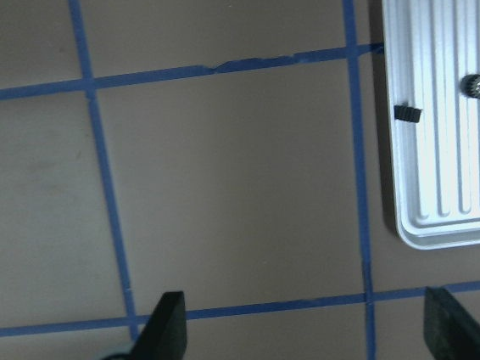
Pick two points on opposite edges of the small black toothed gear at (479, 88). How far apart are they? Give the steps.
Physical size: about 2.1 cm
Endpoints: (479, 75), (479, 98)
Apparent size = 98 - 75 = 23 px
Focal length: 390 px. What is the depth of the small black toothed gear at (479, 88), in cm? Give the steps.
Depth = focal length * physical size / apparent size = 390 * 2.1 / 23 = 35.6 cm
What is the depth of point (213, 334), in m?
0.410
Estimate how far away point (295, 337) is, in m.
0.409
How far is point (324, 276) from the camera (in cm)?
39.5
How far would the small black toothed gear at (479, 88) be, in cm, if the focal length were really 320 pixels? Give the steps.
Depth = focal length * physical size / apparent size = 320 * 2.1 / 23 = 29.2 cm
